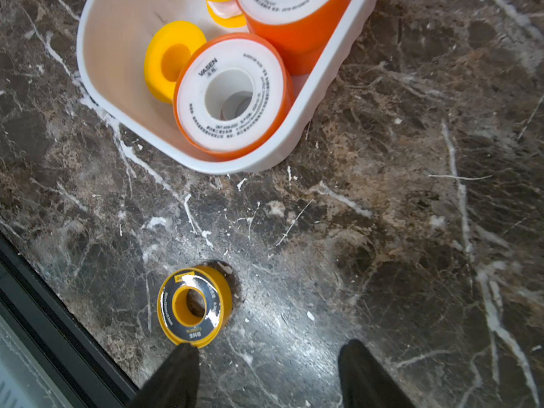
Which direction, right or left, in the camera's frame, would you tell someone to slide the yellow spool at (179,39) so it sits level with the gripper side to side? right
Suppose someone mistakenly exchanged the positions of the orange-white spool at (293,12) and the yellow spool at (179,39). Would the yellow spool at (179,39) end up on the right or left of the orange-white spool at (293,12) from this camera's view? right
